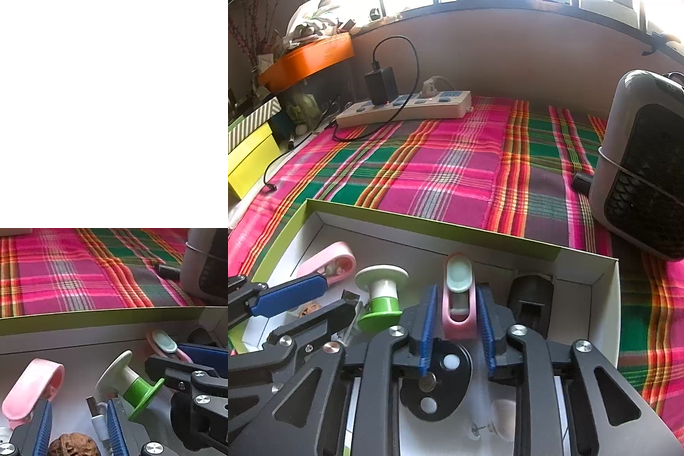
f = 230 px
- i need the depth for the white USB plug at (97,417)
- 0.123 m
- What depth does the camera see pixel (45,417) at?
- 0.098 m
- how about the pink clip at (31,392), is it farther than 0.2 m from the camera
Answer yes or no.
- no
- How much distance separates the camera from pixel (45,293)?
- 0.206 m
